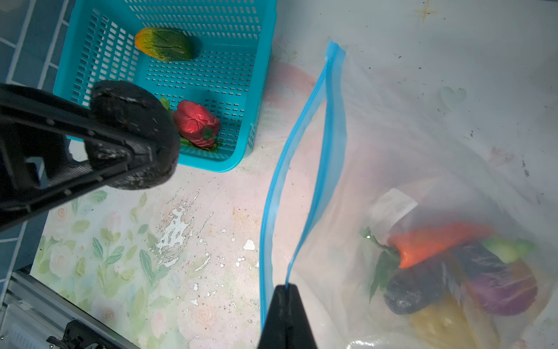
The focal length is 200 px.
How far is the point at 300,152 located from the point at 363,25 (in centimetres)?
22.5

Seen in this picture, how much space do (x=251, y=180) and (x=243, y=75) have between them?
0.187 metres

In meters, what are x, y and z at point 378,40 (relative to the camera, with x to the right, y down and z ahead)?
(0.156, -0.218, 0.322)

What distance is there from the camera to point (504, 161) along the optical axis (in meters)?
0.273

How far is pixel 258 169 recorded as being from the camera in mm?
348

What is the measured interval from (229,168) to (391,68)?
29.4cm

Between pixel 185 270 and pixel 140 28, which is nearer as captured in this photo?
pixel 185 270

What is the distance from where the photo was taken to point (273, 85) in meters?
0.355

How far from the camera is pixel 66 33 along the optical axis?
0.327 meters

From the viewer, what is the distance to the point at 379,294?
0.268m

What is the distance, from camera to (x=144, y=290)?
37.8 centimetres

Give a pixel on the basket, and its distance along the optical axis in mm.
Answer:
[211, 60], 386 mm

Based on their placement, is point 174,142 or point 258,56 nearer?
point 174,142

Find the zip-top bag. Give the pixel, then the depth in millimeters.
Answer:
(423,151), 289 millimeters

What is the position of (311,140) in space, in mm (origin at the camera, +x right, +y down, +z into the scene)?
(47, -67, 333)

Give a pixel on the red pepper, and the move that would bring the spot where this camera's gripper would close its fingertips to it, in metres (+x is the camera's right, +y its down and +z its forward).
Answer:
(198, 124), offset (-0.136, -0.138, 0.221)

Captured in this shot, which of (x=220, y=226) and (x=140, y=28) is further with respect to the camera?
(x=140, y=28)

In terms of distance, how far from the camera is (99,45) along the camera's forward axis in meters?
0.357

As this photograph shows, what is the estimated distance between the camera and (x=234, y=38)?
0.361m

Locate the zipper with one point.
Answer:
(327,151)

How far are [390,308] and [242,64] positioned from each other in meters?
0.440
